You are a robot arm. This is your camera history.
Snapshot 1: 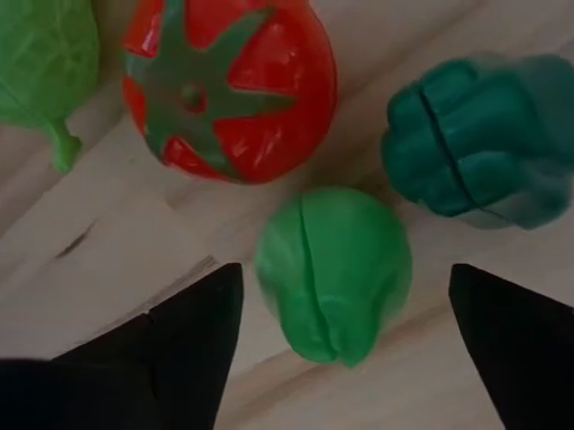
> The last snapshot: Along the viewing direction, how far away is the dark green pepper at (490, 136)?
7.0 cm
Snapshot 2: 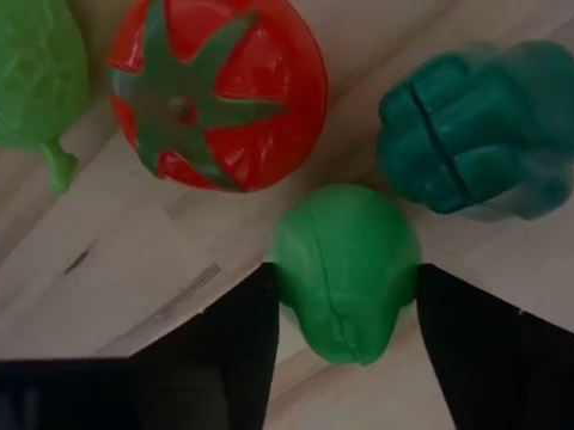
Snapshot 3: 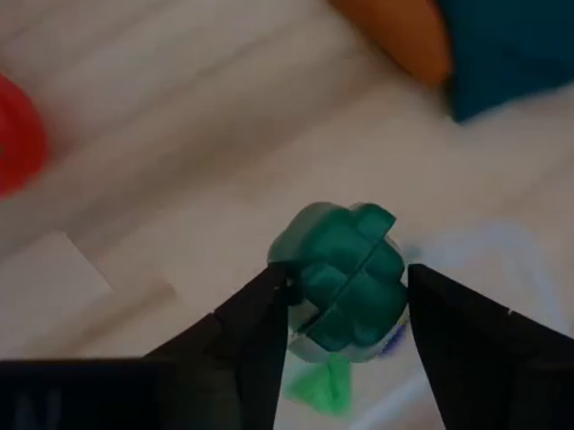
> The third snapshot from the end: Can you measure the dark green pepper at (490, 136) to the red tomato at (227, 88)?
5.4 cm
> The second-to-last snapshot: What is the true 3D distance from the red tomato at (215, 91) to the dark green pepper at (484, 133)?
5.4 cm
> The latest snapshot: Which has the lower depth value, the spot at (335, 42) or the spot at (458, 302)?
The spot at (458, 302)
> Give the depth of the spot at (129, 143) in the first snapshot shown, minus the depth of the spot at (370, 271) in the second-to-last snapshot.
4.6 cm
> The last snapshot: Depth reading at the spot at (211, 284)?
22.7 cm
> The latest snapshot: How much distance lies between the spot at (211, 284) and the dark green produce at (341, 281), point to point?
14.7 cm
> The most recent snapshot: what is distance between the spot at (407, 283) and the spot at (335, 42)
15.2 cm
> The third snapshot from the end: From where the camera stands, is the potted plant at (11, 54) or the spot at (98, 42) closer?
The potted plant at (11, 54)
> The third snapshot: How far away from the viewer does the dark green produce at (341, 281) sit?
9.4 cm
